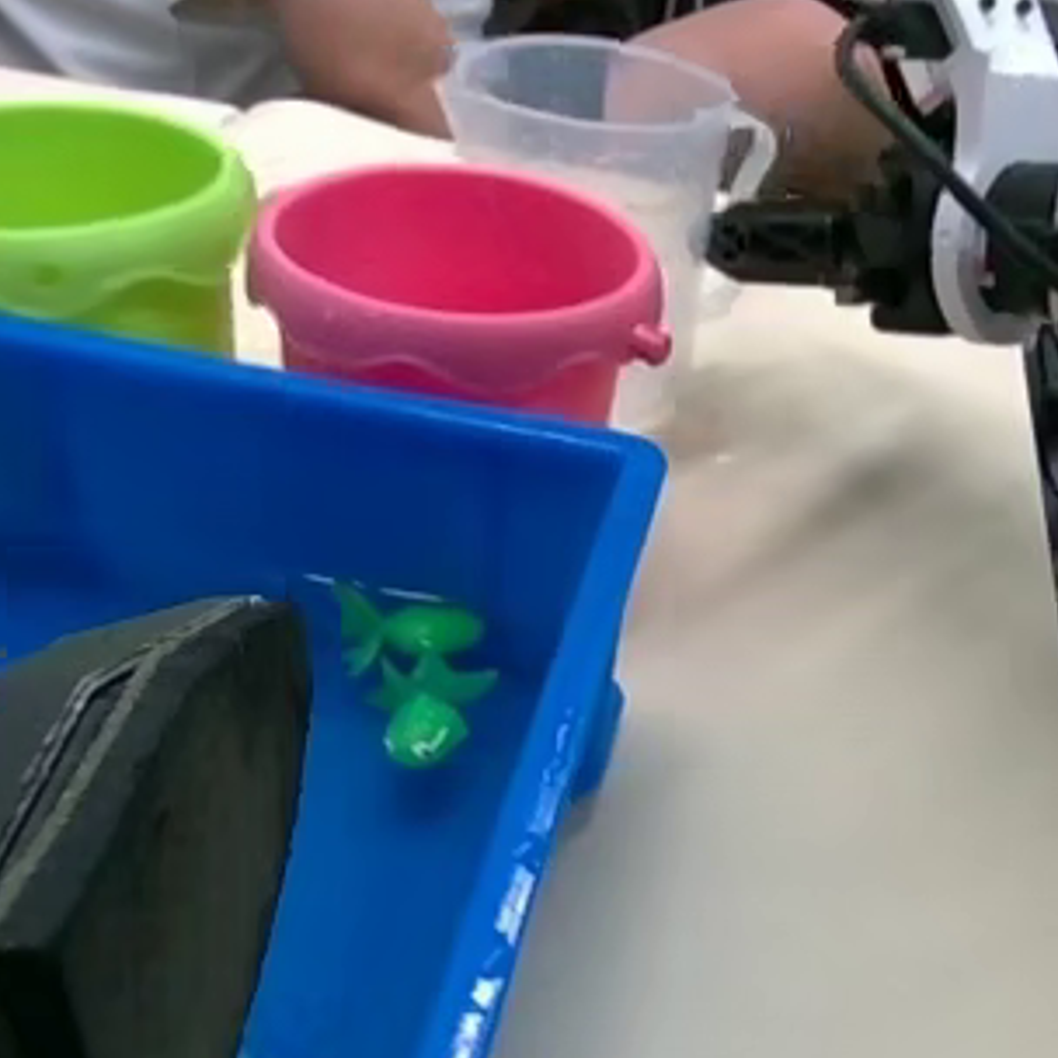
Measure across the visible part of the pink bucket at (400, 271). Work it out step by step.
True size ≈ 11.1 cm
Edges: (253, 246), (658, 315)
Apparent size = √((658 - 253)² + (315 - 246)²) = 411 px
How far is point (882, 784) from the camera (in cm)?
37.1
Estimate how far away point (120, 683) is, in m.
0.07
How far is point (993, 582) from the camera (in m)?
0.45
